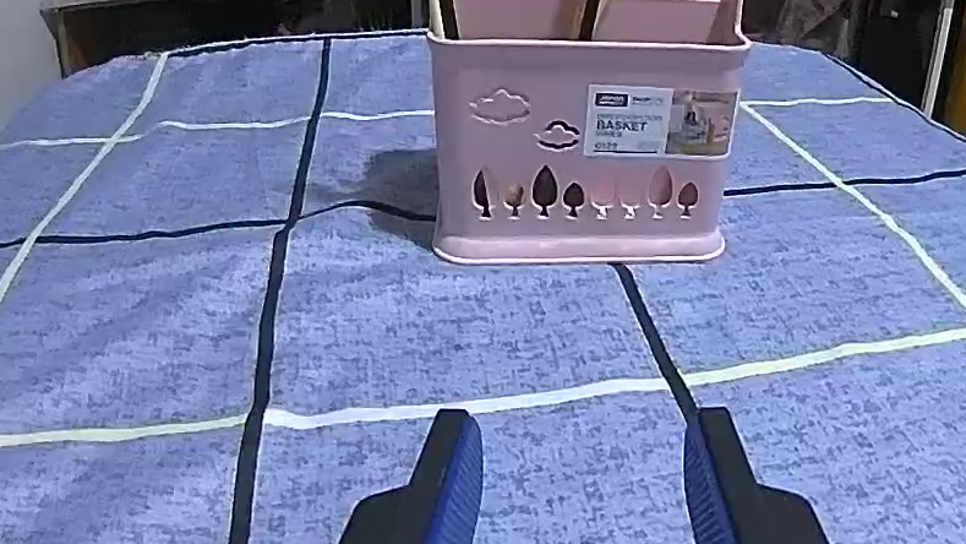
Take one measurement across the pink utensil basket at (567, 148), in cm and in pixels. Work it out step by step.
True span ≈ 13.8 cm
Edge pixels: (435, 103), (737, 103)
Span in pixels = 737 - 435 = 302 px
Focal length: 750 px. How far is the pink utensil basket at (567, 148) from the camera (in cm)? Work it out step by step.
Depth = focal length * true span / span in pixels = 750 * 13.8 / 302 = 34.3 cm
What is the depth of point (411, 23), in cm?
127.1
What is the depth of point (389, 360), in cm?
29.2
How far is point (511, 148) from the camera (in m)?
0.341
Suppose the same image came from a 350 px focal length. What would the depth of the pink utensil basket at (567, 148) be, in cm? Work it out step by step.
Depth = focal length * true span / span in pixels = 350 * 13.8 / 302 = 16.0 cm
